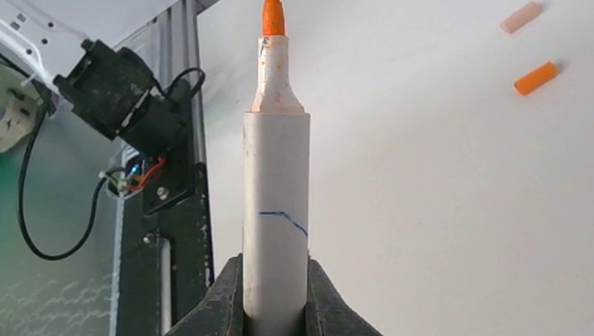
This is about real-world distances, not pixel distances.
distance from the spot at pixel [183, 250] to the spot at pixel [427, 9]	346 millimeters
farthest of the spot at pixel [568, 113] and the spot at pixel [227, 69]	the spot at pixel [227, 69]
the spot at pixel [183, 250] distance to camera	549 millimeters
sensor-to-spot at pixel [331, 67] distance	588 millimeters
